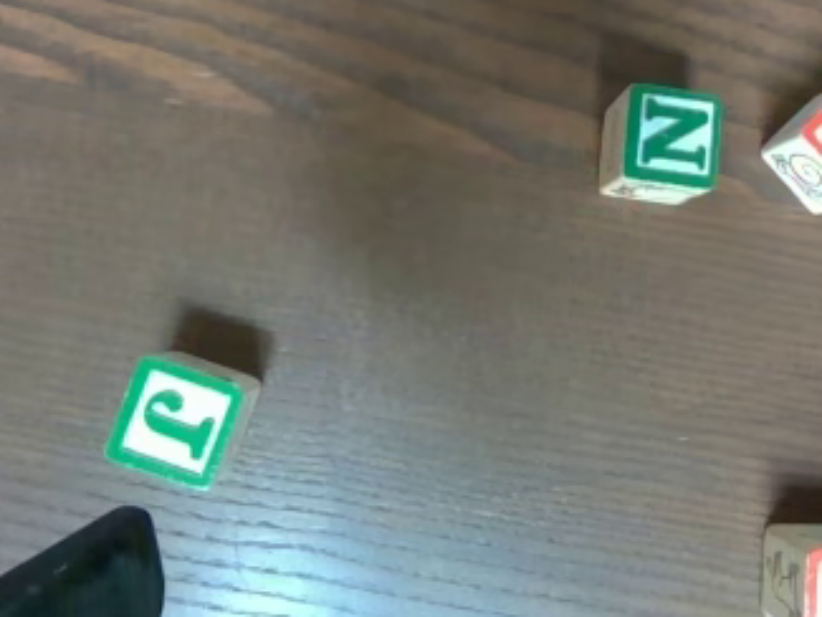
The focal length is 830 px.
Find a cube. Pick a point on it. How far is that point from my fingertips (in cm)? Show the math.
Where the fingertips would meet: at (486, 557), depth ≈ 9.5 cm
Cube: at (666, 122), depth ≈ 24.4 cm
Forward = object depth − fingertip depth = 24.4 − 9.5 = 14.9 cm
Right of the fingertips ≈ 5.2 cm
Down from the fingertips ≈ -7.6 cm
Total distance = √(forward² + right² + down²) = √(14.9² + 5.2² + (-7.6)²) = 17.5 cm
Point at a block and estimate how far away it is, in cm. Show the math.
Pixel: (188, 403)
Edges: (161, 476), (204, 363)
Apparent size = √((204 − 161)² + (476 − 363)²) = 121 px
Physical size ≈ 3.2 cm
Distance = focal length × physical size / apparent size = 830 × 3.2 / 121 = 22.0 cm
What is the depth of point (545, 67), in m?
0.272
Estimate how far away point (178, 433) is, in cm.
22.2
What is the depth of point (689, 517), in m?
0.267
